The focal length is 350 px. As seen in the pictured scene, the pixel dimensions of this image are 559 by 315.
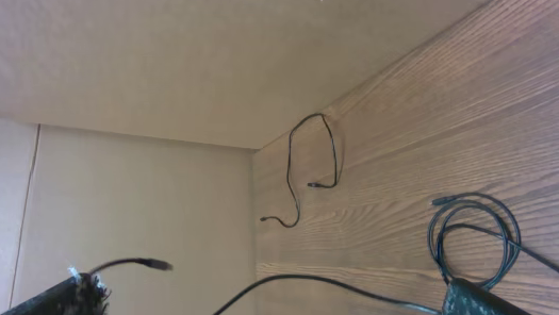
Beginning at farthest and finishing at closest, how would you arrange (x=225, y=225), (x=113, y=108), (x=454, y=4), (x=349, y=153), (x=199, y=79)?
(x=225, y=225)
(x=113, y=108)
(x=349, y=153)
(x=199, y=79)
(x=454, y=4)

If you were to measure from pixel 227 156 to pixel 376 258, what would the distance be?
65.7cm

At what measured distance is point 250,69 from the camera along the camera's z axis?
0.66 m

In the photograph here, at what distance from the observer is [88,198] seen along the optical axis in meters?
0.95

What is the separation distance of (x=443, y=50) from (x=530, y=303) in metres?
0.38

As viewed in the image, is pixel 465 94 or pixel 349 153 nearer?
pixel 465 94

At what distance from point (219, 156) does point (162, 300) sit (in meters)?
0.47

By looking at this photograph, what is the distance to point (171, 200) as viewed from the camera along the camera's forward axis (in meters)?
1.05

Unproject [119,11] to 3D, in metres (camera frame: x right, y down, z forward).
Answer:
(-0.225, -0.206, 0.490)

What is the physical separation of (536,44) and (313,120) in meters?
0.51

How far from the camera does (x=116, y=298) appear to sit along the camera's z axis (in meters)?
0.93

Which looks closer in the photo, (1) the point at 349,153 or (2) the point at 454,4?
(2) the point at 454,4

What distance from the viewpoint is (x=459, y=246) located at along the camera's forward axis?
19.87 inches

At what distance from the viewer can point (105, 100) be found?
776 mm

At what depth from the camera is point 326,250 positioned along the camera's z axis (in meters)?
0.80

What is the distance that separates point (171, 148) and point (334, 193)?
1.827 ft

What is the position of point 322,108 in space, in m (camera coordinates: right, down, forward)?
(0.103, -0.119, 0.840)

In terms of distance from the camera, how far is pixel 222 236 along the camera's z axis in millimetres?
1111

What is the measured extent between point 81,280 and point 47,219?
989mm

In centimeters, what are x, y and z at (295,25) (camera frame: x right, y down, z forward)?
(2.4, -20.1, 53.2)

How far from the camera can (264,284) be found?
3.533ft

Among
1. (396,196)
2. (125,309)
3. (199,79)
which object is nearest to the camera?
(396,196)

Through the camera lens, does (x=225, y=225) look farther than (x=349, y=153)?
Yes
